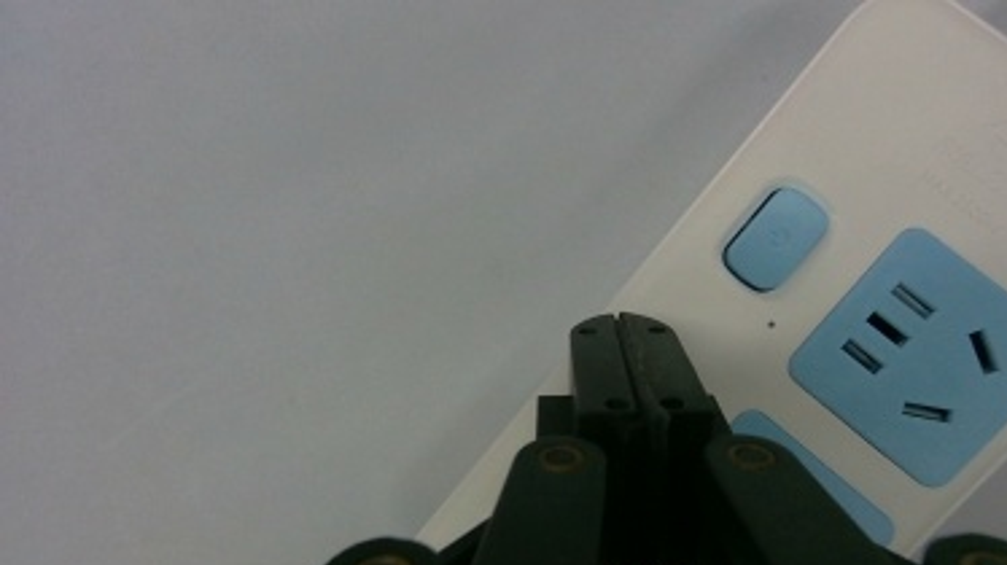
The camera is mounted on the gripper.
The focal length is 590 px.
Q1. Suppose the fingers open to 30 millimetres. Is the small blue switch button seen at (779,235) too wide to slip between them?
A1. no

Q2. Given the location of the small blue switch button seen at (779,235), what camera-frame translation (left/right, up/down, forward/back) would bring the power strip seen at (889,275) to it? Answer in millimeters. Positive means right and down and forward.
A2. [-19, -7, +2]

